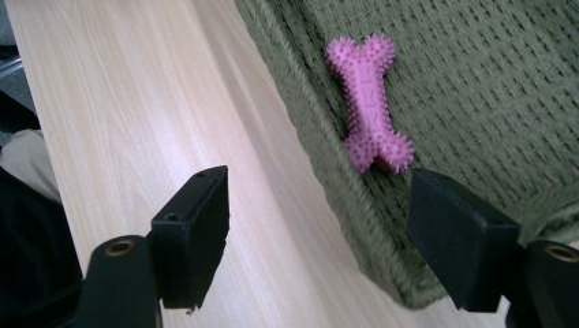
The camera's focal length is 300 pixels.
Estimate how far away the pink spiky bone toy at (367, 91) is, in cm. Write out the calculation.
True size ~ 9.8 cm
Endpoints: (359, 46), (381, 164)
Size in pixels = sqrt((381 - 359)**2 + (164 - 46)**2) = 120 px
Distance from the camera = focal length * true size / size in pixels = 300 * 9.8 / 120 = 24.5 cm
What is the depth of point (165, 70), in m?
0.298
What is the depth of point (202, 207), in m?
0.076
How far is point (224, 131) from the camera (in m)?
0.276
